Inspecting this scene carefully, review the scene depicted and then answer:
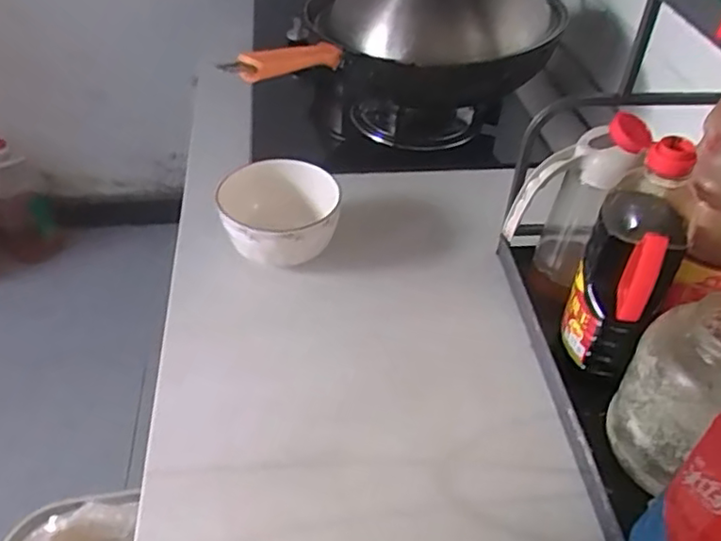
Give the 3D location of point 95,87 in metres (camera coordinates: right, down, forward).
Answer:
(-0.716, -0.495, 1.779)

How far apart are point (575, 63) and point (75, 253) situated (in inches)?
53.77

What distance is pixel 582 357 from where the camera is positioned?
1.991ft

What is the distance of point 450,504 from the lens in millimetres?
529

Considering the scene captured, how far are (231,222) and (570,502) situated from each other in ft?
1.35

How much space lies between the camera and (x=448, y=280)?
0.73 metres

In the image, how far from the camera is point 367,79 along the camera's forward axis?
0.79 m

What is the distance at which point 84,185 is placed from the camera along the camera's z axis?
1.84 metres

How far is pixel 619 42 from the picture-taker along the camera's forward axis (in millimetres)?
960

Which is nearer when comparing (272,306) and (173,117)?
(272,306)

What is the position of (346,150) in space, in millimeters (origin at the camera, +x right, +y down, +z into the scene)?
(-22, -188, 1032)

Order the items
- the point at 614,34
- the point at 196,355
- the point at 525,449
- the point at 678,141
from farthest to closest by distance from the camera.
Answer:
the point at 614,34, the point at 196,355, the point at 525,449, the point at 678,141

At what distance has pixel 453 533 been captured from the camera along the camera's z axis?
1.675 ft

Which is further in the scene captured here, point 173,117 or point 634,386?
point 173,117

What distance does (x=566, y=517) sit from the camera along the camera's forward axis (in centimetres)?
52.2

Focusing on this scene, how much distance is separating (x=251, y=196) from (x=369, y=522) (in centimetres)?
39.5

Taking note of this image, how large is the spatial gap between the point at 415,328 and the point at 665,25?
39.1cm

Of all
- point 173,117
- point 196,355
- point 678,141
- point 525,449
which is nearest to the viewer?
point 678,141

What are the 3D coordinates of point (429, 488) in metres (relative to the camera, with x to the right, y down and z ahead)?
(0.056, 0.179, 0.539)

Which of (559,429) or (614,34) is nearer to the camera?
(559,429)

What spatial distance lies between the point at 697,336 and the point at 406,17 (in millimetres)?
478

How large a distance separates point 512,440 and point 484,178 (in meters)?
0.41

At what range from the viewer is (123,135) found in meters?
1.81
